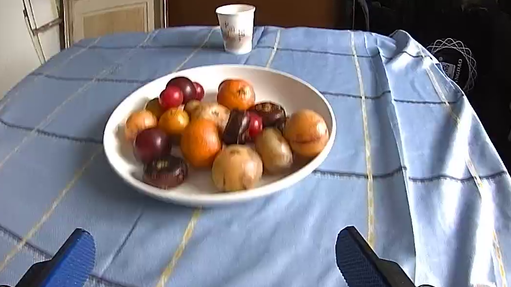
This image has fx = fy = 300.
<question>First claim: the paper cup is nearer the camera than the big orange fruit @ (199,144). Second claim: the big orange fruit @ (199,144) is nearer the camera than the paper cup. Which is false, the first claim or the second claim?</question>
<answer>the first claim</answer>
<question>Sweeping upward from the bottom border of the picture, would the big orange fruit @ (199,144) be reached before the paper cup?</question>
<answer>yes</answer>
